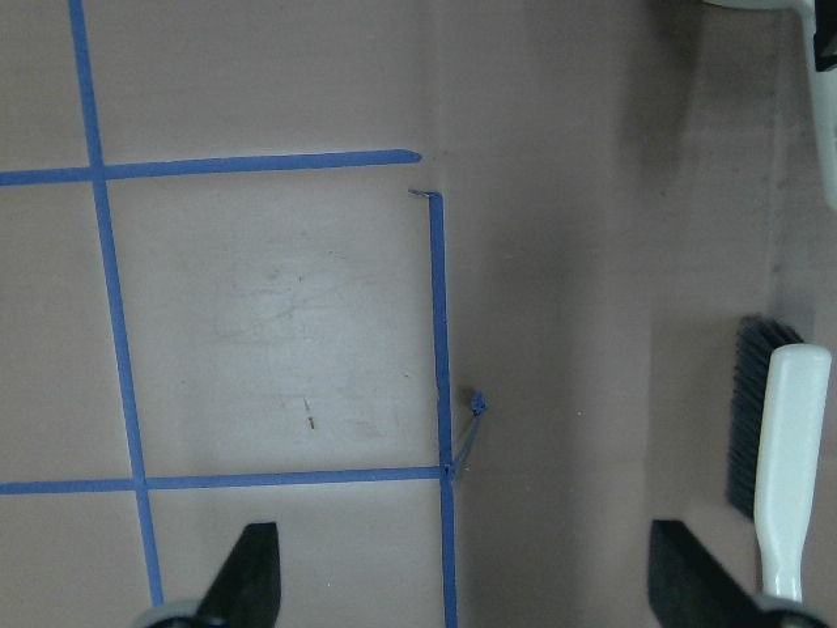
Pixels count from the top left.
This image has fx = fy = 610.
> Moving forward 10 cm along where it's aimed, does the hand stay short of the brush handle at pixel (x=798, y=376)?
yep
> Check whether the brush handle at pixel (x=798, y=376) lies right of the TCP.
yep
